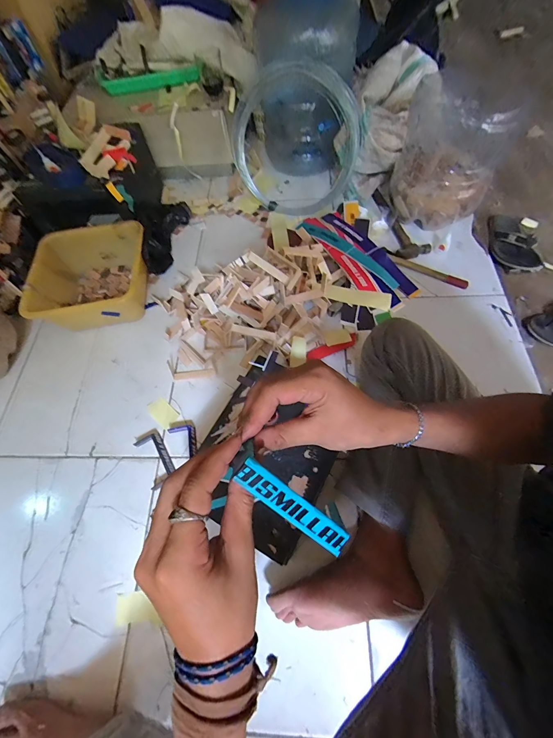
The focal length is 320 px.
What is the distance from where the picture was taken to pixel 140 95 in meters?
0.908

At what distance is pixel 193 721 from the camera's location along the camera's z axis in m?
0.184

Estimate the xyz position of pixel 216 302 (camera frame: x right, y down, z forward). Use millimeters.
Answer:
(-132, -148, 703)

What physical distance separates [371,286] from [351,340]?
0.153m

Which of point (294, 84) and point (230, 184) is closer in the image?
point (294, 84)

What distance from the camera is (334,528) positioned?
0.242 metres

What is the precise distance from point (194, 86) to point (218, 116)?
136 mm

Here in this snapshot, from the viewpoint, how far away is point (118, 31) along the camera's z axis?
904mm

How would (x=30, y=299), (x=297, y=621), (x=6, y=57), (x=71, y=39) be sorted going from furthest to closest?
1. (x=71, y=39)
2. (x=6, y=57)
3. (x=30, y=299)
4. (x=297, y=621)

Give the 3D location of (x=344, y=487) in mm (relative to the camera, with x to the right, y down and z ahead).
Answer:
(116, 202, 542)

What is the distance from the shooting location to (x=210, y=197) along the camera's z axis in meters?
0.988

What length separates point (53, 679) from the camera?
0.518m

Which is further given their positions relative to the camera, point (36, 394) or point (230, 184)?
point (230, 184)

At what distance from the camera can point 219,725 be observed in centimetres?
18.0

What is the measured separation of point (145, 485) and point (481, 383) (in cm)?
74.3

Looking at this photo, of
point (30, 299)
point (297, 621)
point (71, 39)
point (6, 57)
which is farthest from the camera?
point (71, 39)

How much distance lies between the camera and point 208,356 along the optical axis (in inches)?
29.60

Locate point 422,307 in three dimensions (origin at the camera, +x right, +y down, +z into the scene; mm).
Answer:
(360, -152, 784)

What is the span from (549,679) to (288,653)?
0.342m

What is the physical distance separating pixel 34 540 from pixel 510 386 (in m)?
1.015

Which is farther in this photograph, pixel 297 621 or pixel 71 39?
pixel 71 39

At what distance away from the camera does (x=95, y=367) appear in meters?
0.771

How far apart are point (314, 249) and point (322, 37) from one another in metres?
0.432
